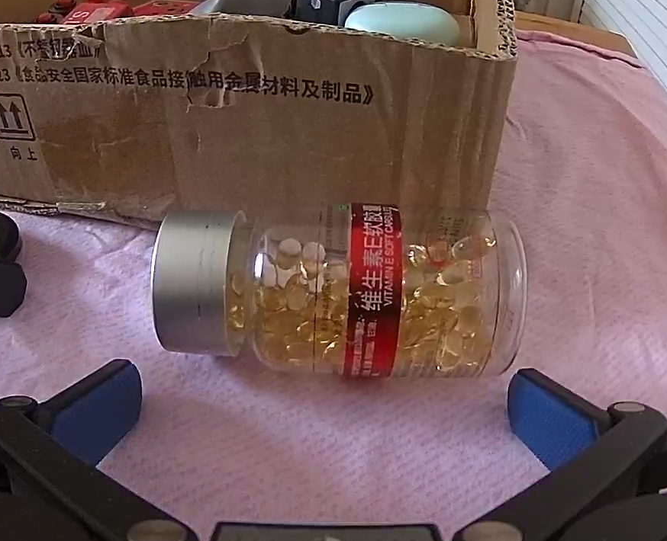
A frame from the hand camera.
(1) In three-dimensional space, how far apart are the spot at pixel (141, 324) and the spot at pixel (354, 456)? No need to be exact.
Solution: 77 millimetres
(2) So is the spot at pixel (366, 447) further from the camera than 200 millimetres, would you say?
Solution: No
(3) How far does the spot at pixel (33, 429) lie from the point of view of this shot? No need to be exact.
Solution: 78 millimetres
